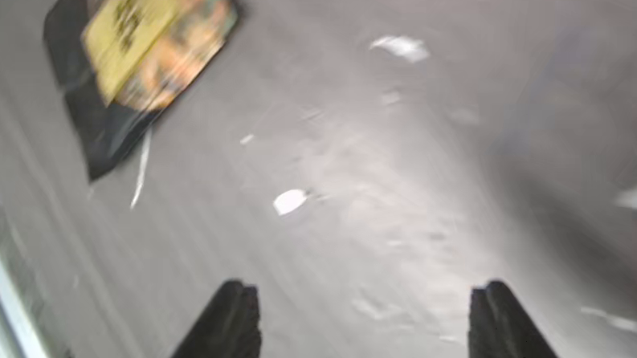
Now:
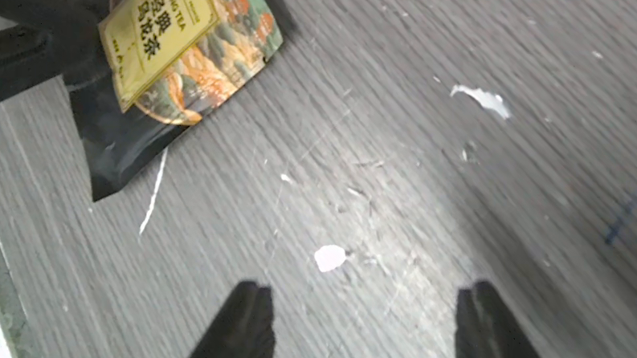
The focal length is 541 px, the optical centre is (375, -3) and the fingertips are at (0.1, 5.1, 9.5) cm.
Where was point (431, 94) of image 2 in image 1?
[358, 49]
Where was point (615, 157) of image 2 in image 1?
[507, 78]
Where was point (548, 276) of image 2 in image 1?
[465, 185]
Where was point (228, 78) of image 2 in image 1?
[192, 60]
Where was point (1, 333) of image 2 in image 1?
[23, 313]
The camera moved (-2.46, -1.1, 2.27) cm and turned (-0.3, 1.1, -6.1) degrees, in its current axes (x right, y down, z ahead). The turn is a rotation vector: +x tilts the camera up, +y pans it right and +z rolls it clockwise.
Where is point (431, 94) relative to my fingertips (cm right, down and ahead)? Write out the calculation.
Same point in image 1: (358, 49)
Lens distortion: small
Corrected for the turn = (358, 49) rotated by (0.3, -1.1, 6.1) degrees = (342, 44)
Disparity in x = 342 - 431 = -89 px
Pixels from centre = 342 - 375 = -33 px
Depth = (focal length * move right - pixels from centre * move ahead) / disparity = (541 * (-2.46) - (-33) * 2.27) / (-89) = (-1330.86 - (-74.91)) / (-89) = -1255.95 / (-89) = 14.1 cm
Right of the camera = (x - centre x) * depth / focal length = (431 - 375) * 14.1 / 541 = 1.5 cm
Down from the camera = (y - centre y) * depth / focal length = (94 - (-3)) * 14.1 / 541 = 2.5 cm
From the fingertips = (right, down, depth) - fingertips = (1.5, 2.5, 14.1) - (0.1, 5.1, 9.5) = (1.4, -2.6, 4.6) cm
Is that point where the fingertips would close? no
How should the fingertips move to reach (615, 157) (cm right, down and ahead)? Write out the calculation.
Same point in image 1: (507, 78)
Lens distortion: small
Corrected for the turn = (507, 78) rotated by (0.3, -1.1, 6.1) degrees = (487, 88)
Disparity in x = 487 - 615 = -128 px
Pixels from centre = 487 - 375 = 112 px
Depth = (focal length * move right - pixels from centre * move ahead) / disparity = (541 * (-2.46) - 112 * 2.27) / (-128) = (-1330.86 - 254.24) / (-128) = -1585.1 / (-128) = 12.4 cm
Right of the camera: about 5.5 cm
Down from the camera: about 3.4 cm
From the fingertips = (right, down, depth) - fingertips = (5.5, 3.4, 12.4) - (0.1, 5.1, 9.5) = (5.4, -1.7, 2.9) cm
Is that point where the fingertips would close? no
